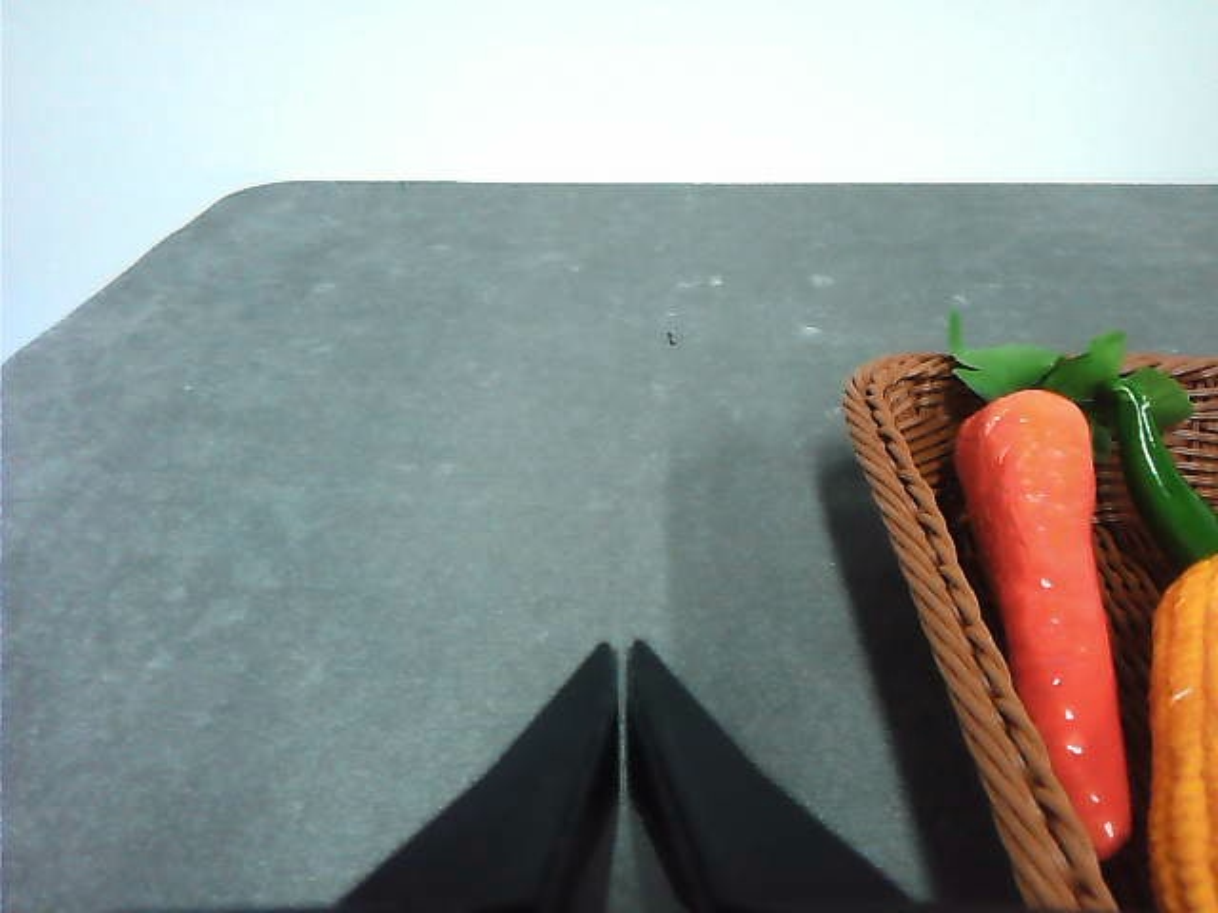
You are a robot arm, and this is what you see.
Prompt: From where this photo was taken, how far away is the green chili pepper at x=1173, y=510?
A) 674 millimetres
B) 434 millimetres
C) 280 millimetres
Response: C) 280 millimetres

